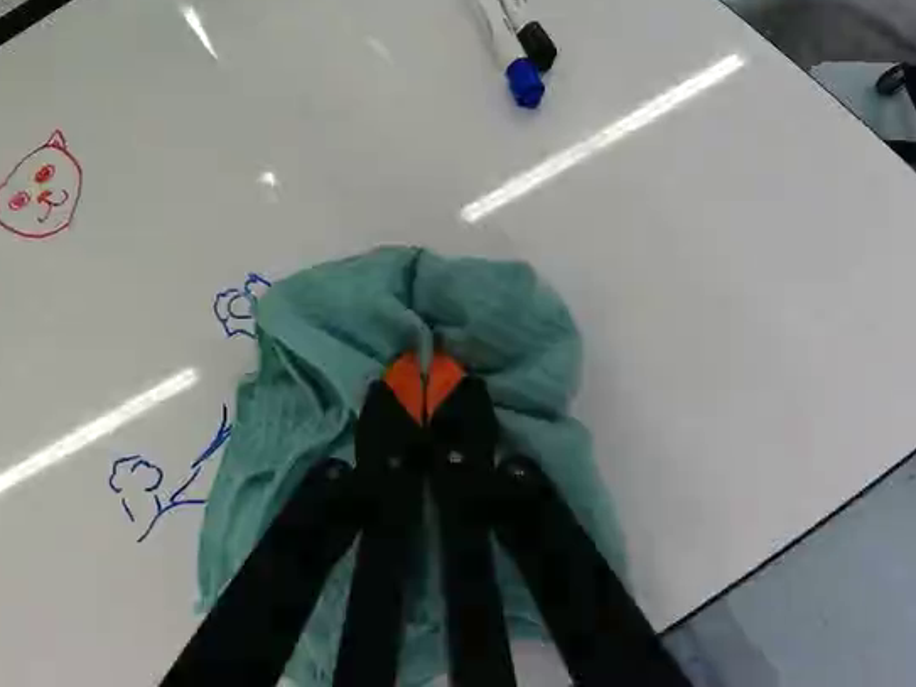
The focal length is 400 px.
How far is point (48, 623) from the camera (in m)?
0.208
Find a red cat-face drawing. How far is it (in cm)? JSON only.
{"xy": [37, 193], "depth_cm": 29.3}
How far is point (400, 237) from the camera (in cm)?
24.5
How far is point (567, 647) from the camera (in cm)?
9.4
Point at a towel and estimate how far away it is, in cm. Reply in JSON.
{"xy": [518, 323], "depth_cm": 17.8}
